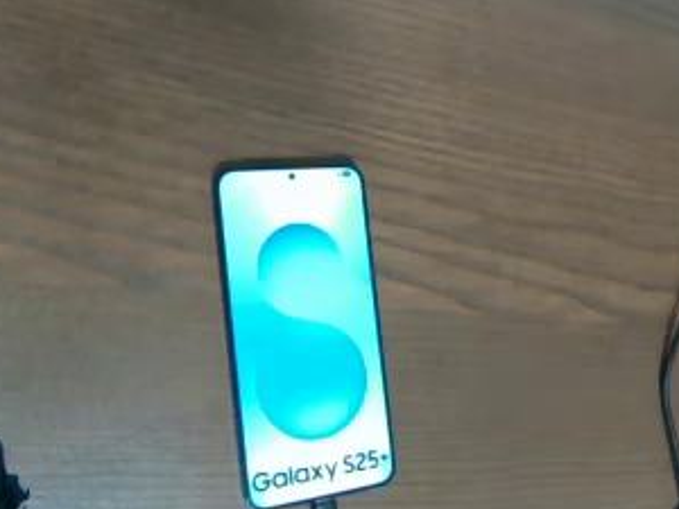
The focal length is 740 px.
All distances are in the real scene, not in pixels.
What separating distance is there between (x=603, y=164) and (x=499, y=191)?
3.15 inches

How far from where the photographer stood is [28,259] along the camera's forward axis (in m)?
0.312

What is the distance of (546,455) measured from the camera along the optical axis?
1.324 feet

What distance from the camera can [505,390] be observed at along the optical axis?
397mm

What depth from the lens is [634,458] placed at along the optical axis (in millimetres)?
427

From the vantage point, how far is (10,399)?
303 millimetres

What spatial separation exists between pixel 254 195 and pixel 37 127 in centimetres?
9.8

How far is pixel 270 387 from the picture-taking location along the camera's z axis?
0.337 meters

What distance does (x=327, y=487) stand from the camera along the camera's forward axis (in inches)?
13.56

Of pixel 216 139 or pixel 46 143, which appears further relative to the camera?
pixel 216 139

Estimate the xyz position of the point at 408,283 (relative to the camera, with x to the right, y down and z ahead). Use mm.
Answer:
(36, 15, 381)

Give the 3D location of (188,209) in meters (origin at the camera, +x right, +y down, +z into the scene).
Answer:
(-0.069, -0.021, 0.340)

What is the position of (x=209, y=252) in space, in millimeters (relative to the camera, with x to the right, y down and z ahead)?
(-60, -1, 342)

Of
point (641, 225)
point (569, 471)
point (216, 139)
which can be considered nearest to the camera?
point (216, 139)

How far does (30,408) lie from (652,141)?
385 millimetres

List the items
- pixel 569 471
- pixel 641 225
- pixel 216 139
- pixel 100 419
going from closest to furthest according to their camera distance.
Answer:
1. pixel 100 419
2. pixel 216 139
3. pixel 569 471
4. pixel 641 225

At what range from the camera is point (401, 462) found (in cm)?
36.9

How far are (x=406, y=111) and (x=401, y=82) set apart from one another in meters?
0.016

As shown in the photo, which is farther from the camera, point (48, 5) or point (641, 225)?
point (641, 225)

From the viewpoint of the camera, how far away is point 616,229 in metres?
0.440

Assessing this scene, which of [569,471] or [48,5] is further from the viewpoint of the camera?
[569,471]

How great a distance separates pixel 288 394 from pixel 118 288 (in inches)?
3.53

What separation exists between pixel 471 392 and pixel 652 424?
0.424ft
